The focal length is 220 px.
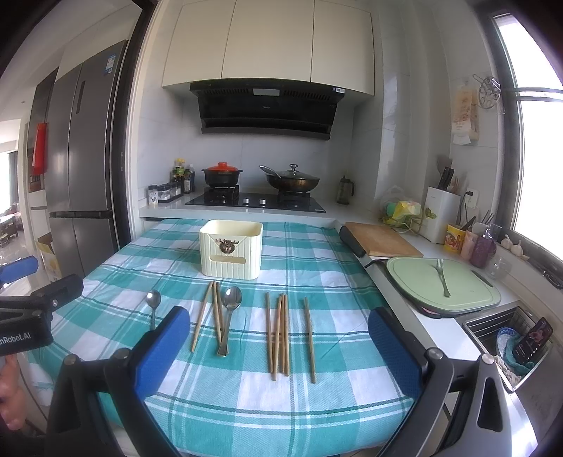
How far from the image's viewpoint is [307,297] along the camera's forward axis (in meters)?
0.513

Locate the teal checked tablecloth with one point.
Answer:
(225, 404)

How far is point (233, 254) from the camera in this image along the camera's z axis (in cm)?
54.0

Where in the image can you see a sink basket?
(510, 345)

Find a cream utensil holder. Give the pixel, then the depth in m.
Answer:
[231, 249], 0.534 m

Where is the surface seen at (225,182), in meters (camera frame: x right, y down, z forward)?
(-0.307, -0.350, 1.196)

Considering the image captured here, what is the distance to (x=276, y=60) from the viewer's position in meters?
0.877

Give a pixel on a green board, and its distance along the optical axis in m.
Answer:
(440,285), 0.438 m

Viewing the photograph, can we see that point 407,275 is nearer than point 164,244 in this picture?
Yes

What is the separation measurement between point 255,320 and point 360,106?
56.88 inches

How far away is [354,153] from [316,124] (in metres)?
0.327

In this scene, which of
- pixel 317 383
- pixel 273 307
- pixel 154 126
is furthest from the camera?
pixel 154 126

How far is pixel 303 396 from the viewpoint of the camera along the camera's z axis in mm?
265

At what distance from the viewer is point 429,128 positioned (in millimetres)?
749

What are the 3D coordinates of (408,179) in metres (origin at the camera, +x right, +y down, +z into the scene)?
(0.698, -0.341, 0.972)

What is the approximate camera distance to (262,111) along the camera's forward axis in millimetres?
1182

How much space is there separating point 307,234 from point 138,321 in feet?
2.423

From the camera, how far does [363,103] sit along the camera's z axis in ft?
3.647

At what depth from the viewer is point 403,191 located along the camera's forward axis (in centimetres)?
97.3

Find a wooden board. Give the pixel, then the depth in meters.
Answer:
(382, 239), 0.720 meters

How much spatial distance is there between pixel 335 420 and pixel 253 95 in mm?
1470

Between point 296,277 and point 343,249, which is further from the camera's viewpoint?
point 343,249
